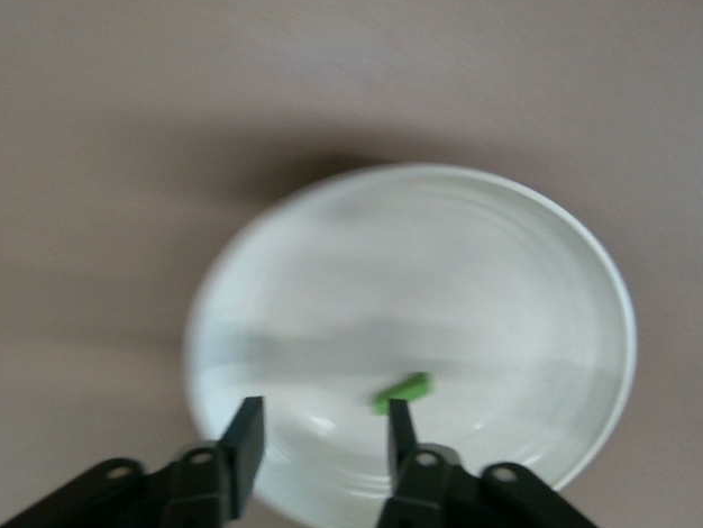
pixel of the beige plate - (533, 263)
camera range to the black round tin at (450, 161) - no black round tin in this image
